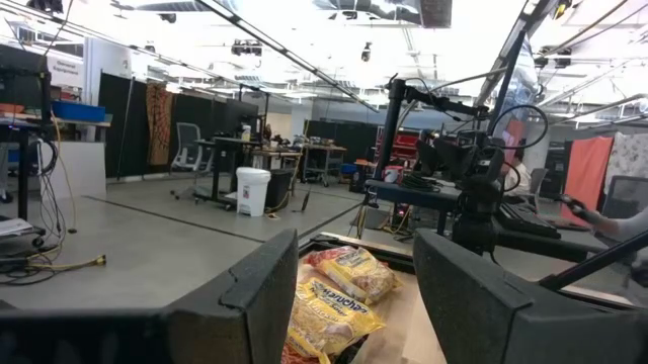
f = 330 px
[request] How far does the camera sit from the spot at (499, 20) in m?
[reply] 3.83 m
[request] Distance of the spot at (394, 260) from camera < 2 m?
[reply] yes
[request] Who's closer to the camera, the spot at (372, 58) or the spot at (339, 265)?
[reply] the spot at (339, 265)
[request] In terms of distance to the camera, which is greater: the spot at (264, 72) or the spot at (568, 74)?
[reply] the spot at (264, 72)
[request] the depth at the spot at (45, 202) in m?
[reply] 3.15 m
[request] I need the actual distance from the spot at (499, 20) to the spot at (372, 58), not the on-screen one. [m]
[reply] 2.15 m
